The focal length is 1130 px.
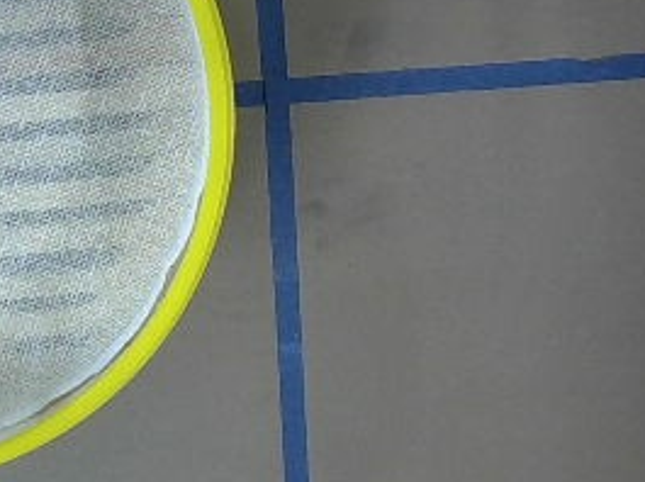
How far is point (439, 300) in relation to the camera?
0.459 m

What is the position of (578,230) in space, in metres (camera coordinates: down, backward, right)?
(-0.005, -0.458, 0.102)

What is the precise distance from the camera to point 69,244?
0.356 m

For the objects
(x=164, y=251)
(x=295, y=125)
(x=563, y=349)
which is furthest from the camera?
(x=563, y=349)

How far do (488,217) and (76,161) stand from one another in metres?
0.177

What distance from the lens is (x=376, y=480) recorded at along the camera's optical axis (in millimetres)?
473

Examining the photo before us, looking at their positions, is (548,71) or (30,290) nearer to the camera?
(30,290)

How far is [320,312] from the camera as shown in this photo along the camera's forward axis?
0.455 m

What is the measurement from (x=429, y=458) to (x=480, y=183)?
11.7cm

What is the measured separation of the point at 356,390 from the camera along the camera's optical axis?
0.464 m

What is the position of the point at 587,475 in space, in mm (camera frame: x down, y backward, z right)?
(98, -482, 111)

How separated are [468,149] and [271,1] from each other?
97 millimetres

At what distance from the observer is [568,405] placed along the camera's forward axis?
0.475 m

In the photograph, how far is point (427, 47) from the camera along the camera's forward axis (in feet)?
1.430

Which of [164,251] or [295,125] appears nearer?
[164,251]

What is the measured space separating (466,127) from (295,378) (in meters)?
0.122

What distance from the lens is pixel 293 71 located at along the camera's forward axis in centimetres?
43.3

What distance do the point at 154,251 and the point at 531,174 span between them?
170mm

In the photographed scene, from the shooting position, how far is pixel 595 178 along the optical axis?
17.89 inches

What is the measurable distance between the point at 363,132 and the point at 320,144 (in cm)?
1.8

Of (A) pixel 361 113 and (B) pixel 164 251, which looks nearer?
(B) pixel 164 251

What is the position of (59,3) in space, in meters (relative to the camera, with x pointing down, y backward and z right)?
(-0.073, -0.340, -0.081)

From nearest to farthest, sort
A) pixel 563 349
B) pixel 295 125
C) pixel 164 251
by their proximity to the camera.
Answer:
pixel 164 251, pixel 295 125, pixel 563 349
